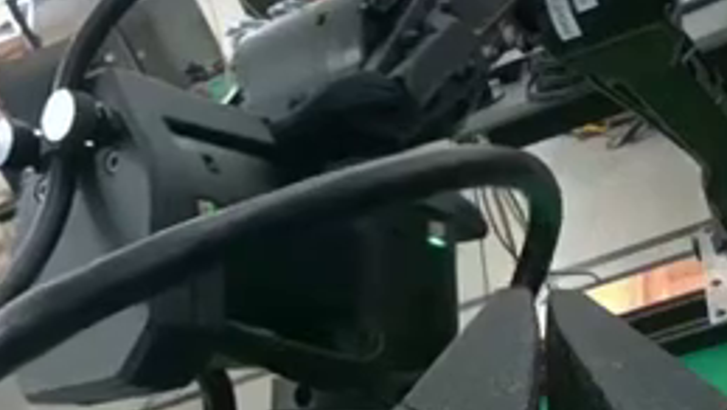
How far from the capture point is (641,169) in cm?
369.7

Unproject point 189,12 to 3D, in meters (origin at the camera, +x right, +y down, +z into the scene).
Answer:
(-1.004, -1.133, 5.423)

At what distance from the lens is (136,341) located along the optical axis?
0.21m

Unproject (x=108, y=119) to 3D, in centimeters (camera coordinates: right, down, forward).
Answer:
(-6.1, -2.1, 22.6)

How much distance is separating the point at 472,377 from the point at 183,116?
17.0 cm

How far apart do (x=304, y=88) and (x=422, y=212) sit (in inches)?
2.15

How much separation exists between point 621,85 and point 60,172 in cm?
38.5

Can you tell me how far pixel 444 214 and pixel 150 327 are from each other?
0.344ft

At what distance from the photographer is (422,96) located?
26.5 centimetres

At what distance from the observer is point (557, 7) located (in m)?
0.47

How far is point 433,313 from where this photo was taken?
26.6cm

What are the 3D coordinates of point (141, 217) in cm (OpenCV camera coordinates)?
(-4.9, 0.3, 21.1)

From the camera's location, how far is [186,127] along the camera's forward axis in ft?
0.78

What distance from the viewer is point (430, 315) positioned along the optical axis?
26.5 cm

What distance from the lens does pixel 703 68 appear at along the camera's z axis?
53.8cm

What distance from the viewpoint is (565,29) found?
0.49 m
